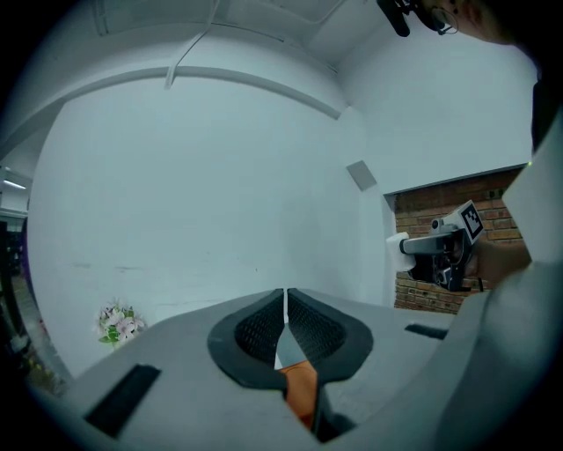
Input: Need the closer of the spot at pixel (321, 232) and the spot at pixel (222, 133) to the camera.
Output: The spot at pixel (222, 133)
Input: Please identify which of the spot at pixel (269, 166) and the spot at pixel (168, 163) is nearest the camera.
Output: The spot at pixel (168, 163)
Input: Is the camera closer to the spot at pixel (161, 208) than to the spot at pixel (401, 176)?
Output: Yes
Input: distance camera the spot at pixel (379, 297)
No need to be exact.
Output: Roughly 0.80 m
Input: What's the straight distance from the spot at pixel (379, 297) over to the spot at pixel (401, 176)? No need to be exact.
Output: Roughly 0.88 m
